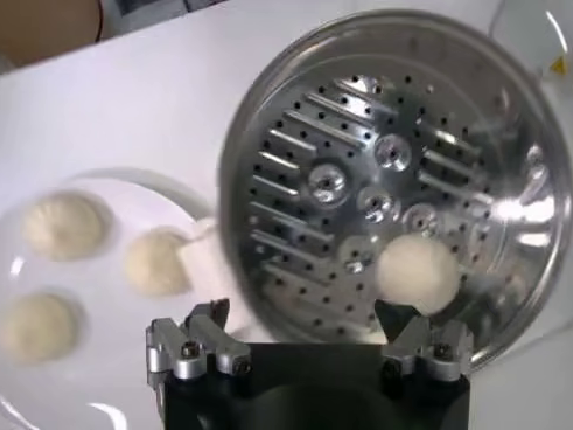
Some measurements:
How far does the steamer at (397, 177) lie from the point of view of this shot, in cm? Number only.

37.4

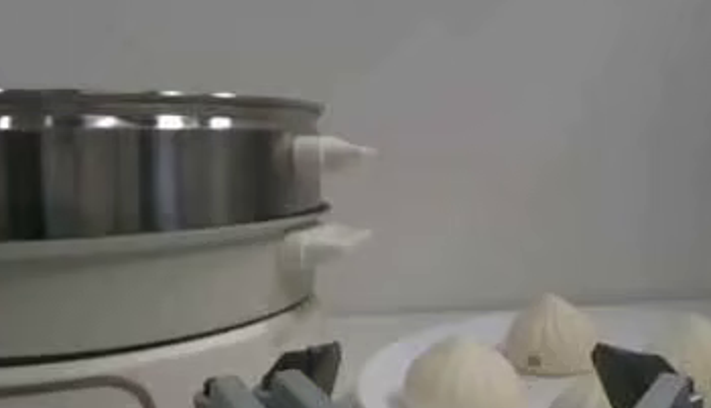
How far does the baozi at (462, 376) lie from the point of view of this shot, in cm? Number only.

43.2

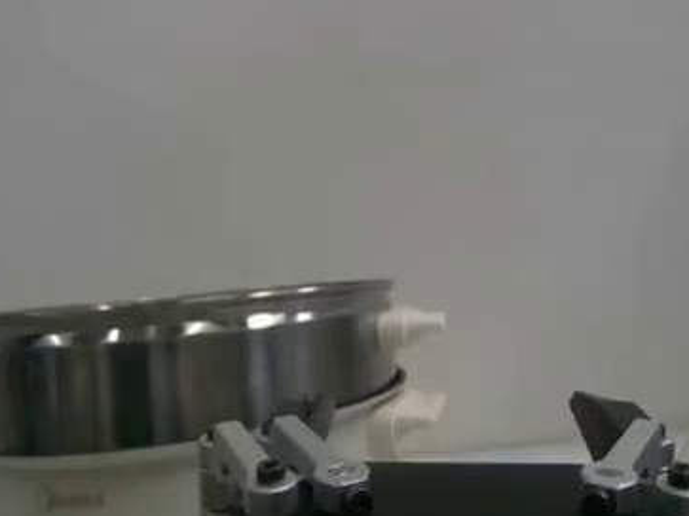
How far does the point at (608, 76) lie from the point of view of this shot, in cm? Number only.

68.6

